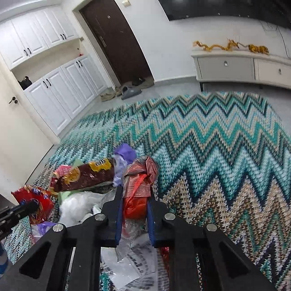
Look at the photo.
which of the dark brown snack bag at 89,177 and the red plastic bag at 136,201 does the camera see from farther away the dark brown snack bag
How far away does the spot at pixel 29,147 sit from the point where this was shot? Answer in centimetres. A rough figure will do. 138 centimetres
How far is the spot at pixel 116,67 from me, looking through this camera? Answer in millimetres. 2289 millimetres
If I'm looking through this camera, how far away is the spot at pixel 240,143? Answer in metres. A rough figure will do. 0.17 metres
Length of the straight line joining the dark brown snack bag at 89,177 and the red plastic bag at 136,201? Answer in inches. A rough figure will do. 4 inches
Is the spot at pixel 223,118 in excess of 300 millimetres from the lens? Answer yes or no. no
